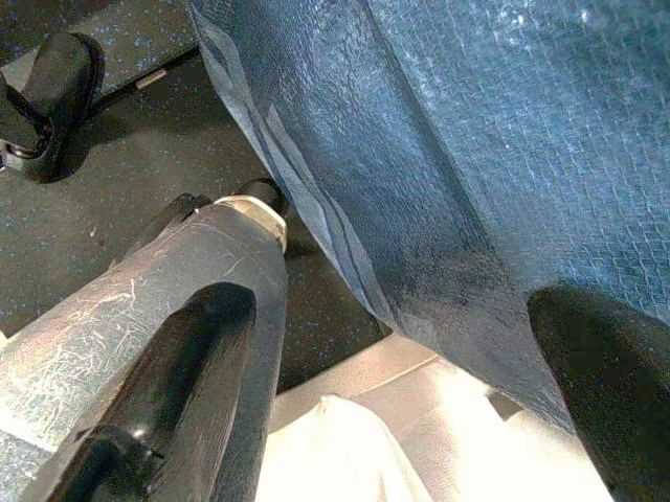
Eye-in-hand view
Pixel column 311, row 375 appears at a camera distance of 66.7 centimetres.
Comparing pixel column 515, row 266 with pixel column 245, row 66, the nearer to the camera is pixel column 515, row 266.
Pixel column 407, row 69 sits 10.0 centimetres from the camera.
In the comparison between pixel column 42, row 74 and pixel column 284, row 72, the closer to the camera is pixel column 284, row 72.
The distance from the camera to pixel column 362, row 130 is 13.7 centimetres.
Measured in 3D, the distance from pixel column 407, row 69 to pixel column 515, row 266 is 5.7 centimetres.
